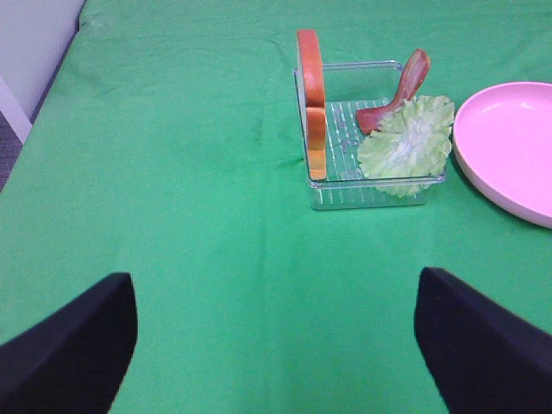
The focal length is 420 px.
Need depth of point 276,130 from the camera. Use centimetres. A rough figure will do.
Roughly 52cm
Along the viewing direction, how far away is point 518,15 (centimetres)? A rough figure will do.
Roughly 68cm
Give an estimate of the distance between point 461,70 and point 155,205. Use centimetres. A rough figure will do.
Roughly 45cm
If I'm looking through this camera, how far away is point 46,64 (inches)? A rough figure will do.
Roughly 23in
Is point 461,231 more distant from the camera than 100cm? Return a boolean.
False
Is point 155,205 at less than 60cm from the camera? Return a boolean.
True
